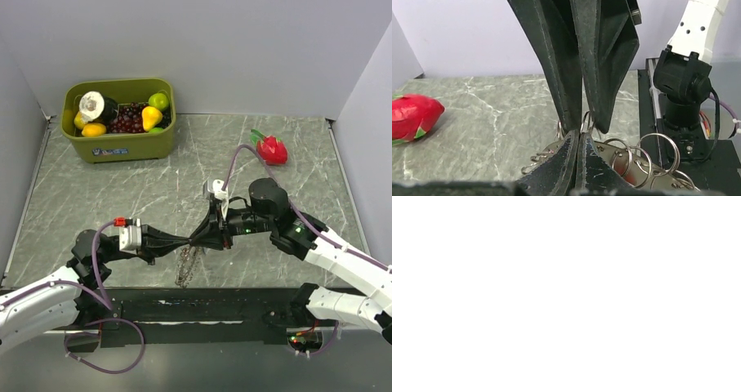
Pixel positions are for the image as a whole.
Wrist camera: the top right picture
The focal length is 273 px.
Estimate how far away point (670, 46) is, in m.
0.44
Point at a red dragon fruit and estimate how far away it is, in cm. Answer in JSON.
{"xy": [405, 117], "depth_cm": 53.0}
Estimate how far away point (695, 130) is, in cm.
49.5
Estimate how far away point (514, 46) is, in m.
0.79
